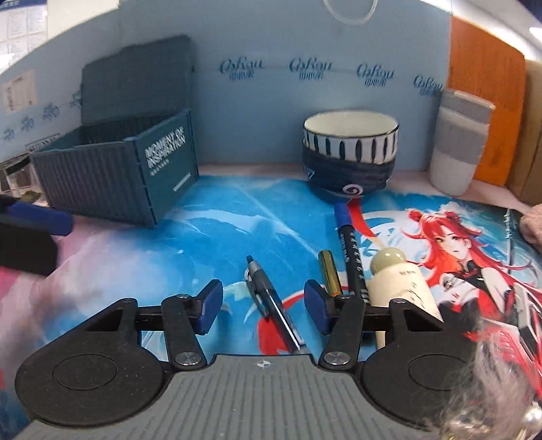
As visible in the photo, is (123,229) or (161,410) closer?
(161,410)

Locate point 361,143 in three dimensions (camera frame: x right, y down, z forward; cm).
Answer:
(9.2, -7.6, 21.2)

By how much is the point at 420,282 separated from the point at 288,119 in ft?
0.830

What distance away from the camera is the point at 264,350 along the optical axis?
0.137 meters

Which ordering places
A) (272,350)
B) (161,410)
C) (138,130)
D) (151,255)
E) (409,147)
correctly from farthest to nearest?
(409,147)
(138,130)
(151,255)
(272,350)
(161,410)

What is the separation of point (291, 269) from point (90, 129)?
1.140ft

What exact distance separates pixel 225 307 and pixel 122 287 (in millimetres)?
87

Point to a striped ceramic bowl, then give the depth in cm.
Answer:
[350, 153], 22.2 cm

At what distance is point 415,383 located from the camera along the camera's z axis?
42 mm

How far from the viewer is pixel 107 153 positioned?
19.0cm

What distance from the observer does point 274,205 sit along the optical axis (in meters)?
0.262

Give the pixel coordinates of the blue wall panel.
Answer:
(271,85)

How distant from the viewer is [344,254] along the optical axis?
0.192 m

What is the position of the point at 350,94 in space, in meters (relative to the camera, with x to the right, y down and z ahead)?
(0.113, -0.166, 0.277)

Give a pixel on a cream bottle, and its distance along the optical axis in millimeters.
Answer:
(401,283), 131 millimeters

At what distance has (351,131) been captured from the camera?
28.3cm

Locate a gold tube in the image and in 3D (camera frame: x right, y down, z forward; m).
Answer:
[330, 272], at (0.049, 0.034, 0.174)

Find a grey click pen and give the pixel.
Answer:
(271, 305)

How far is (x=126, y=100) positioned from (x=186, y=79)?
95 millimetres

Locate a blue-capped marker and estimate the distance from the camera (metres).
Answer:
(350, 249), 0.188 metres

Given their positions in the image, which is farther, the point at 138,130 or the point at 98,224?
the point at 138,130

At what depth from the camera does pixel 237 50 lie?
253 mm

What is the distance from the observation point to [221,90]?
284mm
